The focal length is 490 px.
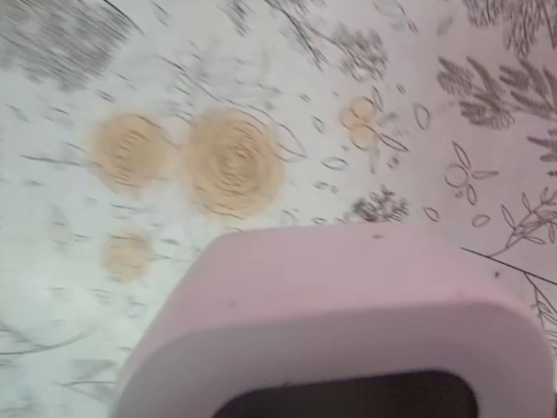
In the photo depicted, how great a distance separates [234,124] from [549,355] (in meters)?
0.141

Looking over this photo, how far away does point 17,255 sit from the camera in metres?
0.220

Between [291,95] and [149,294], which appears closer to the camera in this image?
[291,95]

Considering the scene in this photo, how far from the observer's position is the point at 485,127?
16.8 centimetres

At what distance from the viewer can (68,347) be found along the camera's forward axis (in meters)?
0.222

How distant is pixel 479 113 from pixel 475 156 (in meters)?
0.015

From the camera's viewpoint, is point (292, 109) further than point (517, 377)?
Yes

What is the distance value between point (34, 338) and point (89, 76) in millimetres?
103

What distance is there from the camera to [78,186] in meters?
0.208

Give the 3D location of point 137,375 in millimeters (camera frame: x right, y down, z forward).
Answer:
(-17, 19, 69)

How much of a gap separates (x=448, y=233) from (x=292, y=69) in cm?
8.1

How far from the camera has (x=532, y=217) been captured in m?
0.170

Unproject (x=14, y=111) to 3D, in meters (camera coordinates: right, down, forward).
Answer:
(-0.104, -0.038, 0.209)

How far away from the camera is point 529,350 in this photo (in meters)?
0.068

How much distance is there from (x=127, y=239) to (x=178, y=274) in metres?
0.024

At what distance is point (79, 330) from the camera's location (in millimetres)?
220

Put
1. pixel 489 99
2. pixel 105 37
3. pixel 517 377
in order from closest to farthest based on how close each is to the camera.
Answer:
pixel 517 377 < pixel 489 99 < pixel 105 37

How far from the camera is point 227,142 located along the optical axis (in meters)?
0.191

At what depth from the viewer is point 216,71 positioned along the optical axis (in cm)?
18.7

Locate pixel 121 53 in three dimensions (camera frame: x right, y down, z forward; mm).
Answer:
(-60, -58, 194)

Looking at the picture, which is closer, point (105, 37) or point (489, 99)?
point (489, 99)

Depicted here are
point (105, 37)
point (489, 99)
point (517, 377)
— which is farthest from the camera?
point (105, 37)
